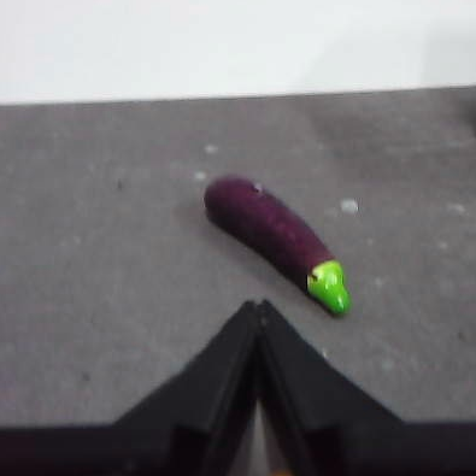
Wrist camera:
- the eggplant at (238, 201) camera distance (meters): 0.412
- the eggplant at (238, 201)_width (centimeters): 3.8
